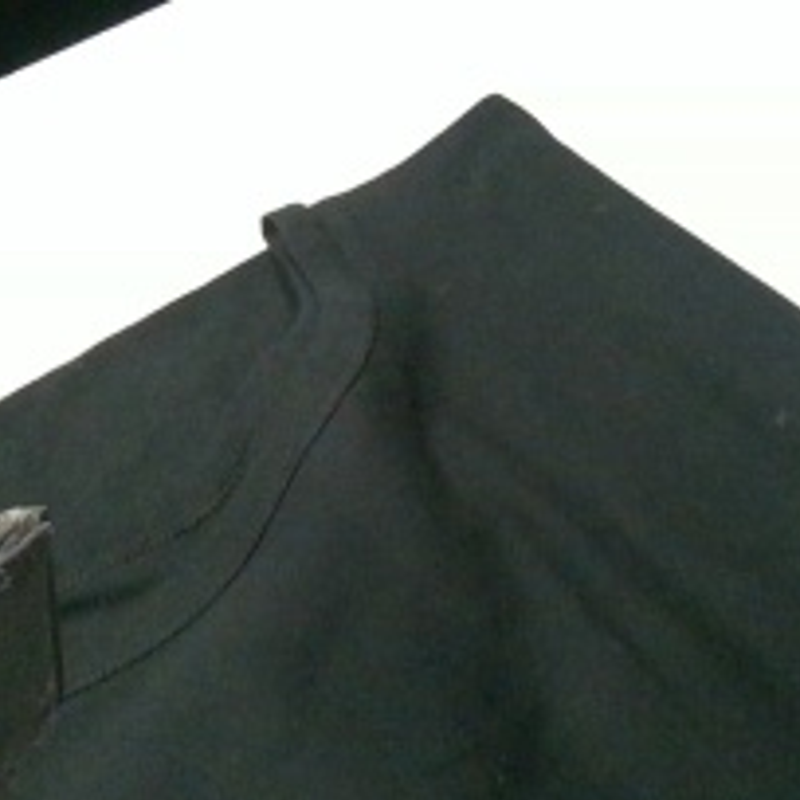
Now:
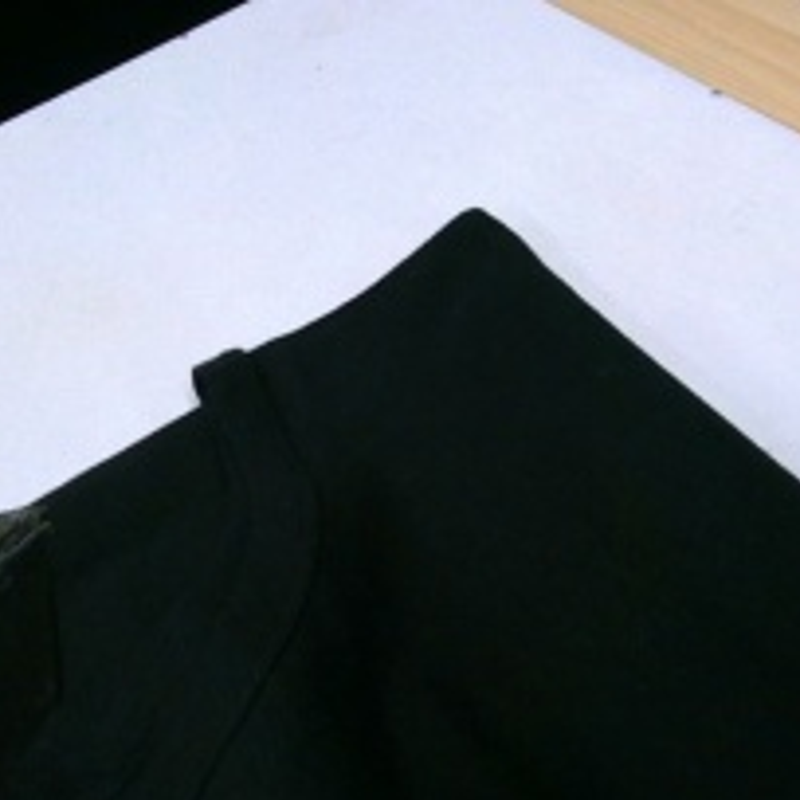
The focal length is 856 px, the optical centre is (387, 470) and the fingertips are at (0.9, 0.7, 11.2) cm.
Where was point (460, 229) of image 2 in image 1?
[483, 111]
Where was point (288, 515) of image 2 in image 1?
[348, 322]
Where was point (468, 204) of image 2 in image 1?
[489, 90]
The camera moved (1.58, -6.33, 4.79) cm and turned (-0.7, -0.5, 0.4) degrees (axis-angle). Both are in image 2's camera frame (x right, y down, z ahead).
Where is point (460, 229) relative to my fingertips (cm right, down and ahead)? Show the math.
Match in image 1: (483, 111)
Lens distortion: small
Corrected for the turn = (483, 111) rotated by (0.7, 0.5, -0.4) degrees = (489, 98)
Parallax in y = 98 − 229 = -131 px
Pixels from centre = 98 − 470 = -372 px
Depth = (focal length × move down − pixels from centre × move ahead) ÷ parallax = (856 × (-6.33) − (-372) × 4.79) ÷ (-131) = (-5418.48 − (-1781.88)) ÷ (-131) = -3636.6 ÷ (-131) = 27.8 cm
Right of the camera = (x − centre x) × depth ÷ focal length = (460 − 387) × 27.8 ÷ 856 = 2.4 cm
Down from the camera = (y − centre y) × depth ÷ focal length = (229 − 470) × 27.8 ÷ 856 = -7.8 cm
Offset = (right, down, depth) − fingertips = (2.4, -7.8, 27.8) − (0.9, 0.7, 11.2) = (1.5, -8.5, 16.6) cm
Between the fingers? no
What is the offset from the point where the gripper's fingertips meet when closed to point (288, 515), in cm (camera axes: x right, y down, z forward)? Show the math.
Match in image 1: (348, 322)
Lens distortion: small
Corrected for the turn = (348, 322) rotated by (0.7, 0.5, -0.4) degrees = (354, 312)
Parallax in y = 312 − 515 = -203 px
Pixels from centre = 312 − 470 = -158 px
Depth = (focal length × move down − pixels from centre × move ahead) ÷ parallax = (856 × (-6.33) − (-158) × 4.79) ÷ (-203) = (-5418.48 − (-756.82)) ÷ (-203) = -4661.66 ÷ (-203) = 23.0 cm
Right of the camera = (x − centre x) × depth ÷ focal length = (288 − 387) × 23.0 ÷ 856 = -2.7 cm
Down from the camera = (y − centre y) × depth ÷ focal length = (515 − 470) × 23.0 ÷ 856 = 1.2 cm
Offset = (right, down, depth) − fingertips = (-2.7, 1.2, 23.0) − (0.9, 0.7, 11.2) = (-3.6, 0.5, 11.8) cm
Between the fingers? no
